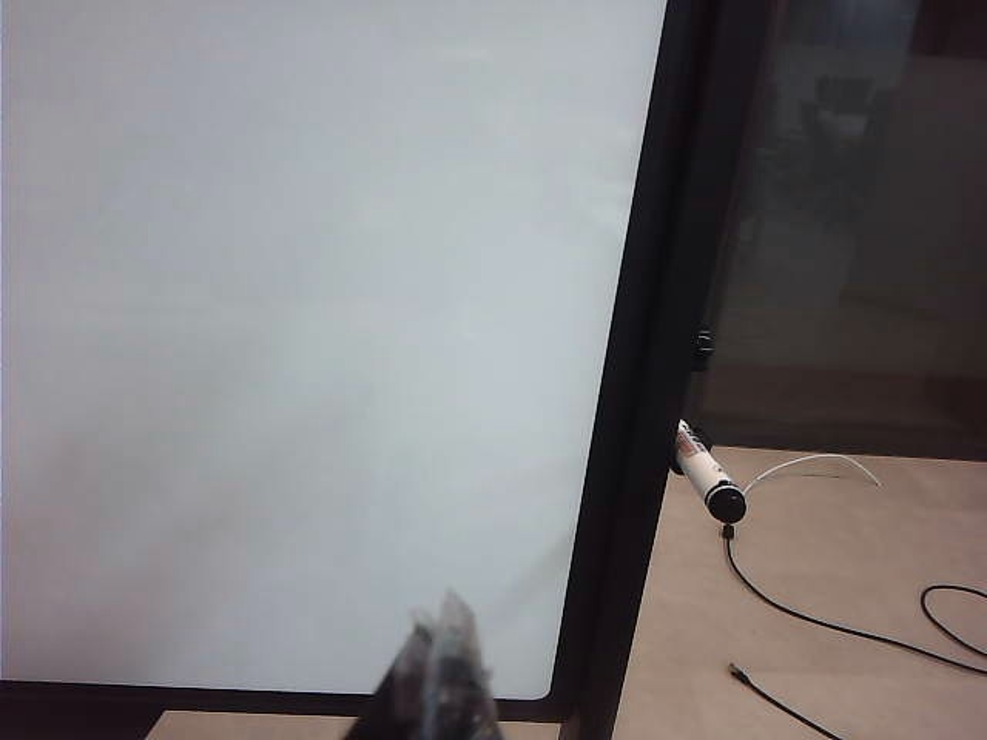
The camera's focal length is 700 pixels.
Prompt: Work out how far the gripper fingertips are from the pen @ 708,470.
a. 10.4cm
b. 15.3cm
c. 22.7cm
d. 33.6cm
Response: c. 22.7cm

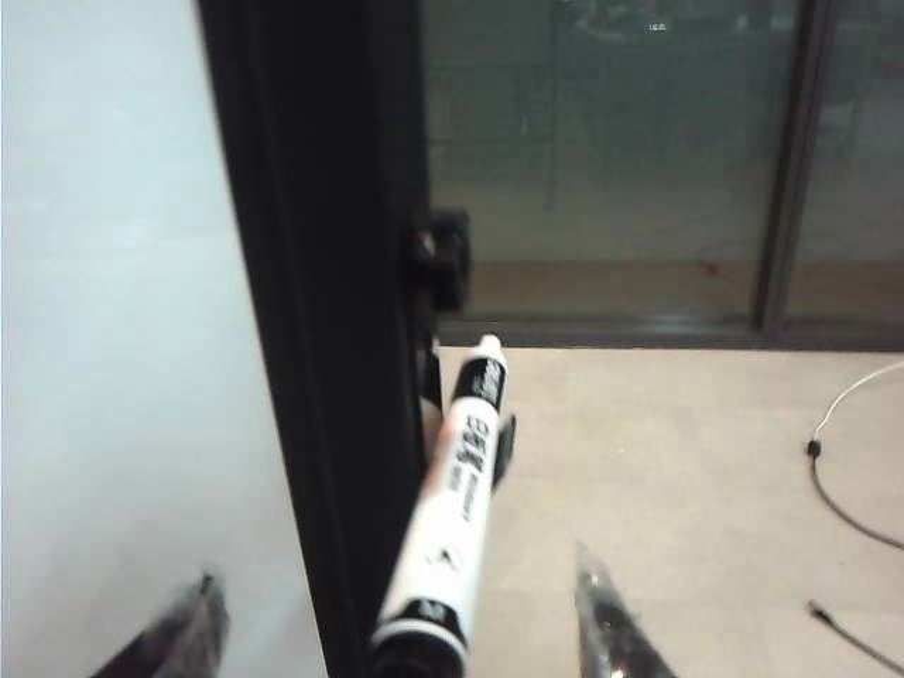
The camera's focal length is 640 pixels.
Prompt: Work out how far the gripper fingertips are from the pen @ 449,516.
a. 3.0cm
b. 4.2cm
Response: a. 3.0cm

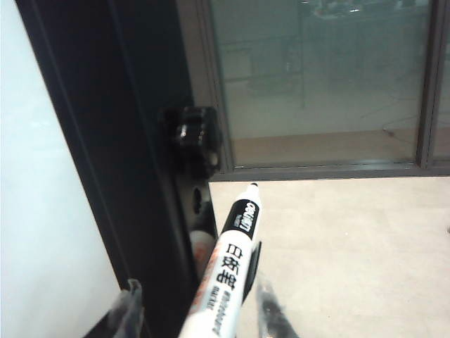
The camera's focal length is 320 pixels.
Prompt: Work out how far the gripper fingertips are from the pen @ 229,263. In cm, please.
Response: 1.8cm

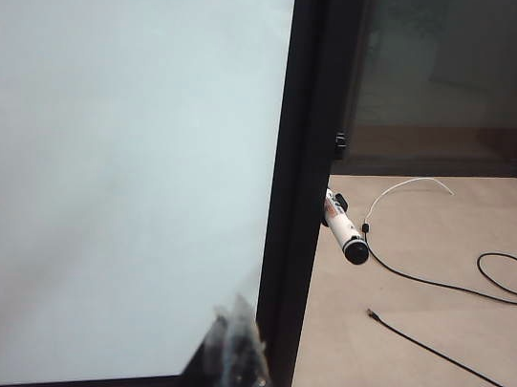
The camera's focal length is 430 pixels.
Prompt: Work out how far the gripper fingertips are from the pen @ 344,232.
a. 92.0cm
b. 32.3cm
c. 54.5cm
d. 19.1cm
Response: d. 19.1cm

